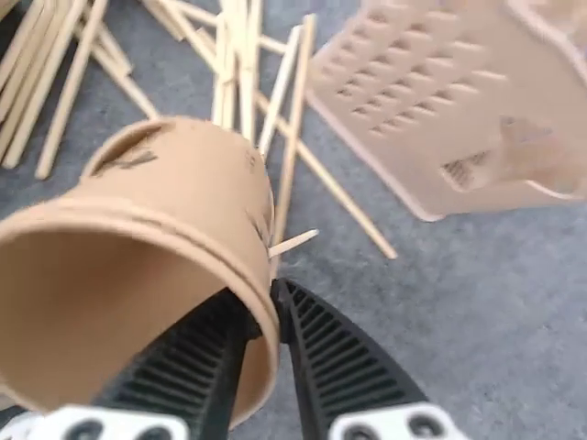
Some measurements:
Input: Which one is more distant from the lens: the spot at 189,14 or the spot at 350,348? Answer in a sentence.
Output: Of the pair the spot at 189,14 and the spot at 350,348, the one farther out is the spot at 189,14.
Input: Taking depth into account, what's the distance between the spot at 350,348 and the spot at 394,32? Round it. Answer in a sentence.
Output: The Euclidean distance from the spot at 350,348 to the spot at 394,32 measures 6 in.
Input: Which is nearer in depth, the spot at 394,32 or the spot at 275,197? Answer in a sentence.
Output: From the camera's viewpoint, the closer of the spot at 394,32 and the spot at 275,197 is the spot at 394,32.
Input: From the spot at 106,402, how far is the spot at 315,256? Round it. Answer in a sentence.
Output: The segment joining the spot at 106,402 and the spot at 315,256 has a length of 8 in.
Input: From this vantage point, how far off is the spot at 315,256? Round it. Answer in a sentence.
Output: The estimated depth of the spot at 315,256 from the camera is 11 in.
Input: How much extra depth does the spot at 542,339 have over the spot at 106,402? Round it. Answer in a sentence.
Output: The depth of the spot at 542,339 exceeds that of the spot at 106,402 by 10 in.
